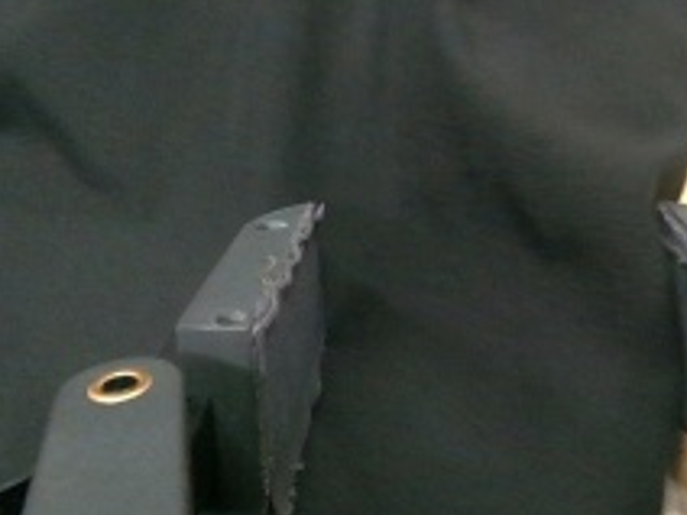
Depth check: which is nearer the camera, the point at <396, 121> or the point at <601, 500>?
point at <601, 500>
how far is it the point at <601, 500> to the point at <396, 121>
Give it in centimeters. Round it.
8
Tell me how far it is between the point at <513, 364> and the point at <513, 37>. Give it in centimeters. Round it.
8
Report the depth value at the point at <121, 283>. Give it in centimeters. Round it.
16
